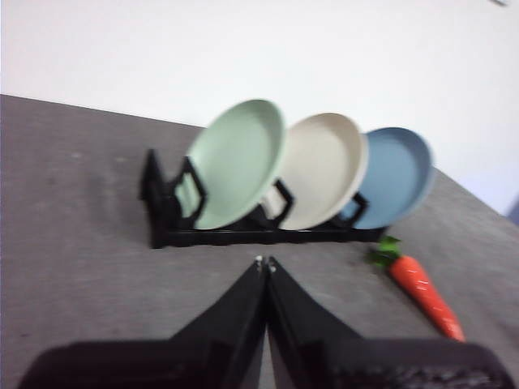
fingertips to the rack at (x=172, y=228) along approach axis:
31.3 centimeters
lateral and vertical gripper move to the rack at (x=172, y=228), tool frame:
left: 12.0 centimeters and down: 13.5 centimeters
